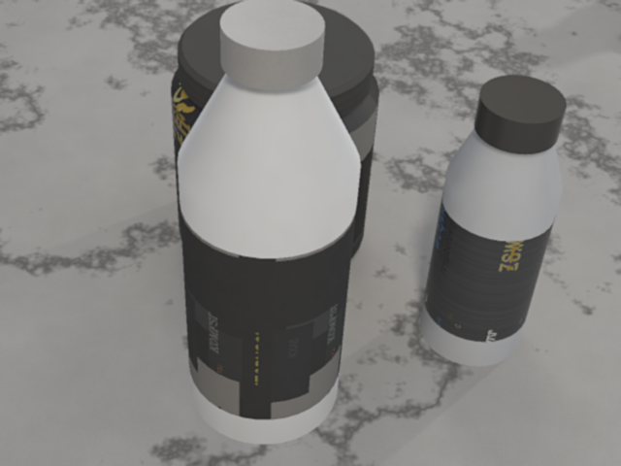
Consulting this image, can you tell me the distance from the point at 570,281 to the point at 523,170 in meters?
0.118

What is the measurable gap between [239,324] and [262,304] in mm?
14

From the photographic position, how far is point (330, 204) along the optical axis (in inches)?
11.50

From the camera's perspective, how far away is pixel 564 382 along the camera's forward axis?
1.280 feet

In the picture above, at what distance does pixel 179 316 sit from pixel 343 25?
0.140 metres

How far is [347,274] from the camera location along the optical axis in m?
0.330

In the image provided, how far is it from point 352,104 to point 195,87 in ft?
0.200

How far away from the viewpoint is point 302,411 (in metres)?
0.354

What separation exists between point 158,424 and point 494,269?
0.459 ft

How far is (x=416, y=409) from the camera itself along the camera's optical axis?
377 mm

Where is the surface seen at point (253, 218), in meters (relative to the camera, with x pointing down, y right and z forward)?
(-0.004, -0.017, 0.286)

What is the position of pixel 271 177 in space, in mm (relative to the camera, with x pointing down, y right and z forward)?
(-16, -12, 283)

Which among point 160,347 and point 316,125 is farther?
point 160,347

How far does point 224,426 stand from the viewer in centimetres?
36.0

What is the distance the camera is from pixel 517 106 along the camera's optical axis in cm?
32.9

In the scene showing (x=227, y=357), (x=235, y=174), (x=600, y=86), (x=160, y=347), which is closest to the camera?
(x=235, y=174)

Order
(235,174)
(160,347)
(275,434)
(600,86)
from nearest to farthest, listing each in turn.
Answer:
(235,174)
(275,434)
(160,347)
(600,86)

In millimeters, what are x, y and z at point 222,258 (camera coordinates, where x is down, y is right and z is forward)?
(8, -28, 301)

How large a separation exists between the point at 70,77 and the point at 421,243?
0.227 meters

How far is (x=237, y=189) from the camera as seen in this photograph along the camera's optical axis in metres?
0.285

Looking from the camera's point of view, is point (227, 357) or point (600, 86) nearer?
point (227, 357)

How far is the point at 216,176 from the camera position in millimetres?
287

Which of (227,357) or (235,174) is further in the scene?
(227,357)
